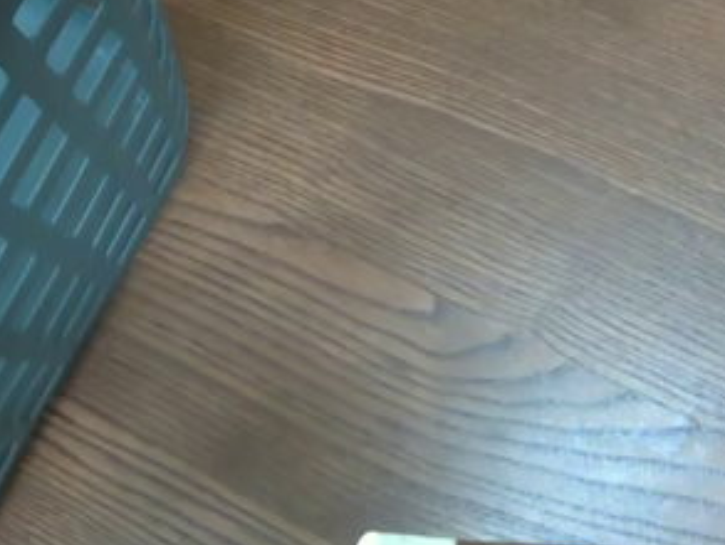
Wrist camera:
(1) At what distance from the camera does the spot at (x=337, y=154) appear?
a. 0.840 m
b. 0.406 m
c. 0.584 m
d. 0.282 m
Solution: b. 0.406 m
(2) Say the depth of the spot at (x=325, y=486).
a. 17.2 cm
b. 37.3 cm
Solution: b. 37.3 cm
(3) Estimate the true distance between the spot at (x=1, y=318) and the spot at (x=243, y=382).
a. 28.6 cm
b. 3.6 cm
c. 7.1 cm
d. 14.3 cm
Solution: d. 14.3 cm
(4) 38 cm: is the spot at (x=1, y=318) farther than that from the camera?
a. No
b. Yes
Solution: a. No
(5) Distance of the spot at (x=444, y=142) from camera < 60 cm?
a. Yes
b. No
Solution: a. Yes
